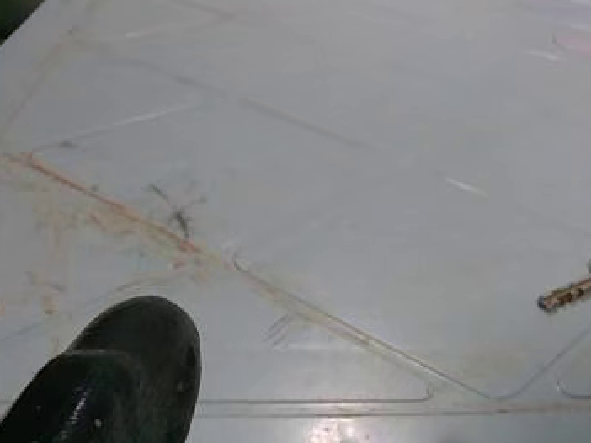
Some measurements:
Is the spot at pixel (x=228, y=90) nearer the camera than the spot at pixel (x=371, y=253) is?
Answer:
nope
In this photo, does the spot at pixel (x=76, y=226) lie less than 12 cm from the point the shot was taken from?
Answer:
nope
Is the spot at pixel (x=293, y=435) out past 10 cm from the camera?
Answer:
yep
Is the spot at pixel (x=482, y=149) farther from the camera than the spot at pixel (x=152, y=174), or is it the other way around? Answer in a sentence.
Answer:
My answer is the spot at pixel (x=482, y=149).
is the spot at pixel (x=312, y=347) closer than 27 cm to the camera
Answer:
yep
